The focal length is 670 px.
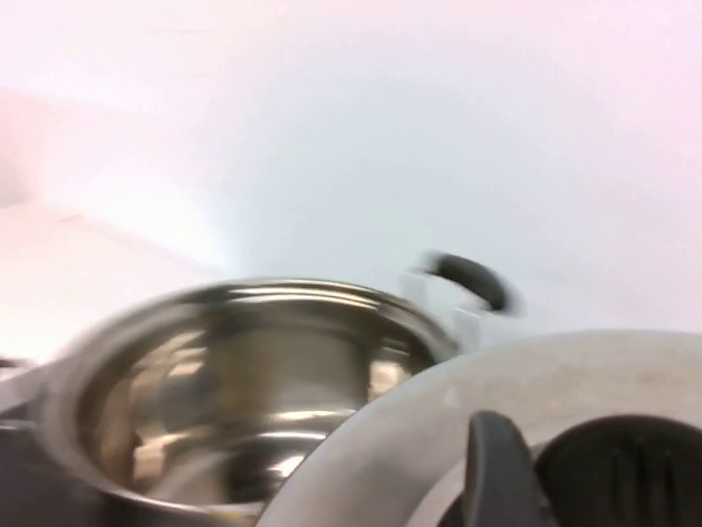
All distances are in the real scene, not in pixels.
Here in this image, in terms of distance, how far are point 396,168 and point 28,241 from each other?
21.76 inches

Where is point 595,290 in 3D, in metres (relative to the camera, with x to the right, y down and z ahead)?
(0.179, 0.020, 0.500)

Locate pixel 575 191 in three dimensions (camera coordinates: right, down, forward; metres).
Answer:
(0.159, -0.051, 0.485)

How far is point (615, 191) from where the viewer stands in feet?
1.532

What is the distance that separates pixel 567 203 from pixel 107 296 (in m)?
0.492

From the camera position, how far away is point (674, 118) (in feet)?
1.407

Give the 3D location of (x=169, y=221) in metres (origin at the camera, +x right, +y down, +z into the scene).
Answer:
(-0.221, -0.051, 0.827)

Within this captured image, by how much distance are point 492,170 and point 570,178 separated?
0.061m

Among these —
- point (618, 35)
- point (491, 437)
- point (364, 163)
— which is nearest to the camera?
point (491, 437)

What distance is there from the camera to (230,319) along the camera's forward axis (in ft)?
1.617

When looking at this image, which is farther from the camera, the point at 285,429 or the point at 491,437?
the point at 285,429

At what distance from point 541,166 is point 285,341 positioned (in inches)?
8.95

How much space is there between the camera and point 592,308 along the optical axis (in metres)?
0.507

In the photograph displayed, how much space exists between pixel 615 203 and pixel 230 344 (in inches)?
11.40

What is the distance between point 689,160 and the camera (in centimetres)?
43.1

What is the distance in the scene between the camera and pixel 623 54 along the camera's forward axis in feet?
1.430

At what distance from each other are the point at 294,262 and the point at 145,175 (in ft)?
0.814

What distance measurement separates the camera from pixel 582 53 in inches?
17.76

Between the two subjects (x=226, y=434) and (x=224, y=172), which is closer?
(x=226, y=434)

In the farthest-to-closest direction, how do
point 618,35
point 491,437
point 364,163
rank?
point 364,163 → point 618,35 → point 491,437

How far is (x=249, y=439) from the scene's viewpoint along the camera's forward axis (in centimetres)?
50.6

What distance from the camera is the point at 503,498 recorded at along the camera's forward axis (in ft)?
0.281
